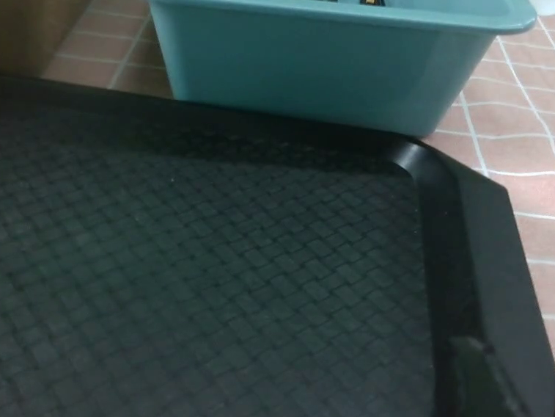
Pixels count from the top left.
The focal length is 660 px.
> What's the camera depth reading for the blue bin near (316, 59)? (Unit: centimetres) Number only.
37.4
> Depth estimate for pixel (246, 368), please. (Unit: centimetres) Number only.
26.5
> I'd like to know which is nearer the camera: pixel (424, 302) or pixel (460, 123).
pixel (424, 302)
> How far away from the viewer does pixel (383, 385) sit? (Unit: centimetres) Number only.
26.6
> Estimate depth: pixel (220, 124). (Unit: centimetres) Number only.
39.7
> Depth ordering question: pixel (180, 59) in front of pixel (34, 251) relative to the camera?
No
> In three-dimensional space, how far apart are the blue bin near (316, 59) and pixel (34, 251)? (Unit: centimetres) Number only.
18.2
